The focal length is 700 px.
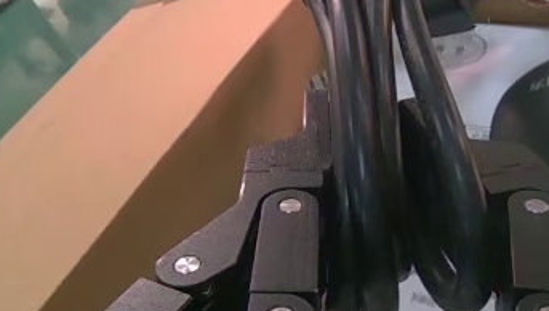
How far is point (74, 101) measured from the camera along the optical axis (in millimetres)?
411

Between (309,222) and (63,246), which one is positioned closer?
(309,222)

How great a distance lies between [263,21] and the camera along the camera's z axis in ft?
1.03

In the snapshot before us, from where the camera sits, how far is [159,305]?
10.3 centimetres

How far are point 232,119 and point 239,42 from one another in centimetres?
3.7

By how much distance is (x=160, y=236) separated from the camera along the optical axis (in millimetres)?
279

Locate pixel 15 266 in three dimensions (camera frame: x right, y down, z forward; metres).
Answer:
(-0.101, 0.043, 0.285)

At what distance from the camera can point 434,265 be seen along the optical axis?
131mm

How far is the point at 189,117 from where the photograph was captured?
0.29 meters

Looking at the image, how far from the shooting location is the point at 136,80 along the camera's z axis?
36.8 cm

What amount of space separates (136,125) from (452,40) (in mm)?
149

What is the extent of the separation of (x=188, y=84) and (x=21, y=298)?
11.2 cm

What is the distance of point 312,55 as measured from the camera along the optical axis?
0.33 meters

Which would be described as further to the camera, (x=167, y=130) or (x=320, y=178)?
(x=167, y=130)

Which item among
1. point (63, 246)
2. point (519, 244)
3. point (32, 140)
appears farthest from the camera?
point (32, 140)

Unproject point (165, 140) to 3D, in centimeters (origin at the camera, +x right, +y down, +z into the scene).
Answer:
(-4.3, -0.7, 28.6)

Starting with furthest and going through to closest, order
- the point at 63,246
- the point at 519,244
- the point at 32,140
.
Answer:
the point at 32,140, the point at 63,246, the point at 519,244

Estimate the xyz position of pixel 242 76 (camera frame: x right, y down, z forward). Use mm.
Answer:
(-13, -34, 298)

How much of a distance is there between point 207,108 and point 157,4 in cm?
20.9

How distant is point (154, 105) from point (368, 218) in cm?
21.2

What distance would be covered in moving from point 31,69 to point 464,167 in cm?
220.2

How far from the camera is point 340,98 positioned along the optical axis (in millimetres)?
130

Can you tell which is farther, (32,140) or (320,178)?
(32,140)
